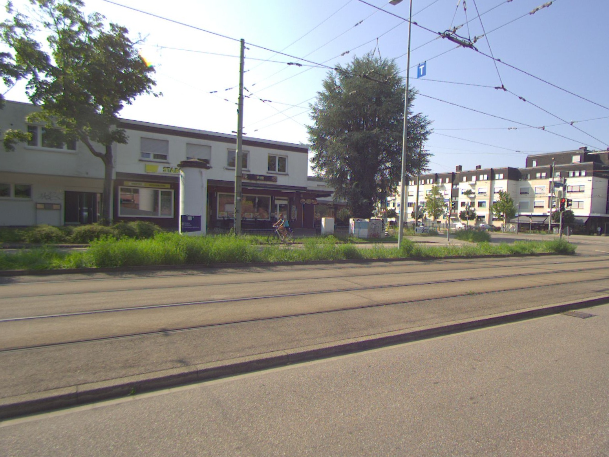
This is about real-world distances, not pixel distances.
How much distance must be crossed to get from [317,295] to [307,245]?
6.23 meters

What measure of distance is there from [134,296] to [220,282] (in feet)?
6.05

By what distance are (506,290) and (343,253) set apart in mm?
5964

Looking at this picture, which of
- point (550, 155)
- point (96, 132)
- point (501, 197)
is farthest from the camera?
point (550, 155)

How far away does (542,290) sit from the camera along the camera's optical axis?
8246 millimetres

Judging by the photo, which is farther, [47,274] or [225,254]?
[225,254]

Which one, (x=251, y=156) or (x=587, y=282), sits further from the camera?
(x=251, y=156)

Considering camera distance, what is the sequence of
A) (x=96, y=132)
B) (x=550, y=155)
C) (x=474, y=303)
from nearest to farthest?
(x=474, y=303), (x=96, y=132), (x=550, y=155)

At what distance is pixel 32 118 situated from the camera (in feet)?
75.7

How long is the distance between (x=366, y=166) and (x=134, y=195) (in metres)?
23.6

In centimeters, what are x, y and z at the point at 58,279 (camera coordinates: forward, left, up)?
(812, 495, -99)

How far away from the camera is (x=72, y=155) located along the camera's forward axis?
24.1 m

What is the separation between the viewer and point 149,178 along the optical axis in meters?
28.2

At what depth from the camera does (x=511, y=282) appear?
30.9 ft

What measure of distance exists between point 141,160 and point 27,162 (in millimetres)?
5928

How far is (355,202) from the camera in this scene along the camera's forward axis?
4407 centimetres

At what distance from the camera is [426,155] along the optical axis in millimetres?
45113

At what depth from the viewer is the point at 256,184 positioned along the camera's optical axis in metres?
29.7

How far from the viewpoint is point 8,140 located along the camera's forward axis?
22.6 metres

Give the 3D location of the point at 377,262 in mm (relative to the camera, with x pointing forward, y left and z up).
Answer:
(12523, -2387, -1080)

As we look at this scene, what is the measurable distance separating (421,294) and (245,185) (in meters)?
25.6

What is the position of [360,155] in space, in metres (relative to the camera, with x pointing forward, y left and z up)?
(42.27, -6.15, 7.71)

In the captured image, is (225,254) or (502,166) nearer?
(225,254)
